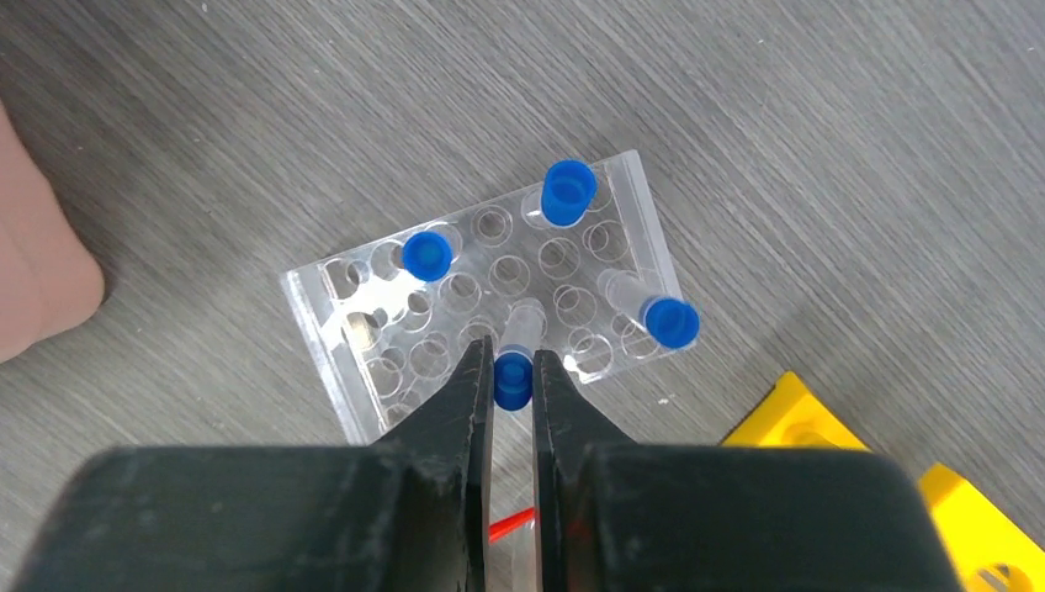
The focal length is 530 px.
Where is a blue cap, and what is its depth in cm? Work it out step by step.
Position in the image: (567, 194)
Edges: (557, 224), (578, 160)
Size in pixels = sqrt((578 - 557)**2 + (224 - 160)**2) = 67 px
True size ~ 1.7 cm
Distance = focal length * true size / size in pixels = 530 * 1.7 / 67 = 13.4 cm
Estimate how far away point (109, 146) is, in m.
0.208
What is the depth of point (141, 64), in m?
0.205
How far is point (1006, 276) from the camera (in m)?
0.235
